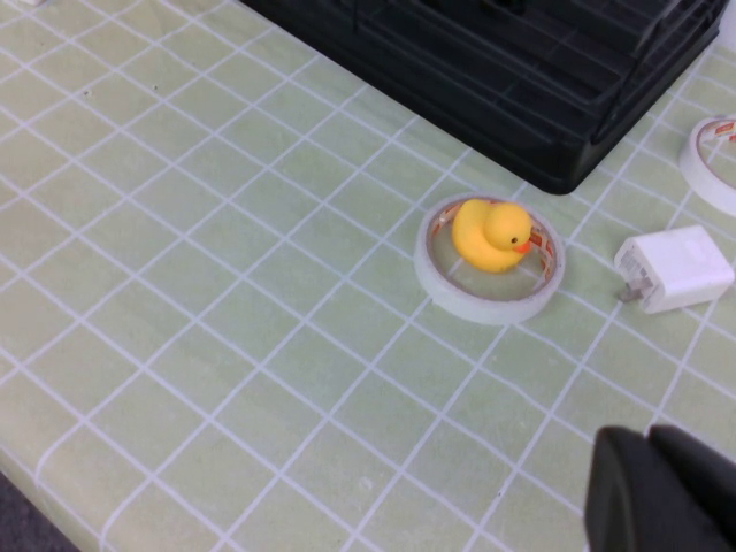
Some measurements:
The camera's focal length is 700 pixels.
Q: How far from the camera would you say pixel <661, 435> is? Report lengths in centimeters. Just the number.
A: 11.1
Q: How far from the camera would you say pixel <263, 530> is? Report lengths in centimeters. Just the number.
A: 31.3
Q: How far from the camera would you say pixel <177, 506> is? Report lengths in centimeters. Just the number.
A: 31.4
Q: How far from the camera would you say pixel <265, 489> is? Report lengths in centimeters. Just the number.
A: 32.3
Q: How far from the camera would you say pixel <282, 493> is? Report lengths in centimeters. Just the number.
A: 32.3
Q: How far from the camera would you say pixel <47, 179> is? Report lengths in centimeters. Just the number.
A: 40.9
